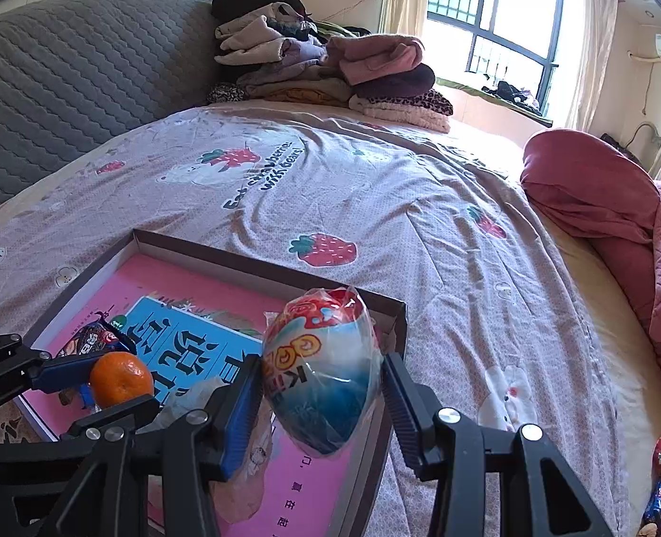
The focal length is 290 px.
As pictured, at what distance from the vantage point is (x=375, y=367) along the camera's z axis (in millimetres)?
101

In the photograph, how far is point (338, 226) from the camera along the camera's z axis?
357 mm

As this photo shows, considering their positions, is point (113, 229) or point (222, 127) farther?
point (222, 127)

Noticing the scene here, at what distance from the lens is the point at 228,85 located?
3.299 feet

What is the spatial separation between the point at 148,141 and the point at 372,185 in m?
0.525

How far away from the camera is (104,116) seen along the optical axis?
0.588m

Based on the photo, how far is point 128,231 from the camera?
0.971 ft

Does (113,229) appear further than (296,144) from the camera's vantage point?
No

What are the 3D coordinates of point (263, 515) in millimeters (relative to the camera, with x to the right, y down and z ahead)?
(-38, 143, 120)

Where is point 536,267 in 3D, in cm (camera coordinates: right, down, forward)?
(29.7, -0.6, 34.4)

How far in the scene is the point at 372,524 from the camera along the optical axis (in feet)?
0.408

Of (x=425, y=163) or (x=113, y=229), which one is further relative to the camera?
(x=425, y=163)

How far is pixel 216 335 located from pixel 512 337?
27.9 centimetres

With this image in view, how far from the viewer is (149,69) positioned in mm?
682

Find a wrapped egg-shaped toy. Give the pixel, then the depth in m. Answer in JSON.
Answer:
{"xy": [323, 372], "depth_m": 0.090}

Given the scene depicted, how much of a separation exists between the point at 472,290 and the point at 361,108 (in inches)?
34.80

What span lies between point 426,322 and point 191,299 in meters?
0.217

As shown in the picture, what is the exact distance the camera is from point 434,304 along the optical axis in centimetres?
27.7
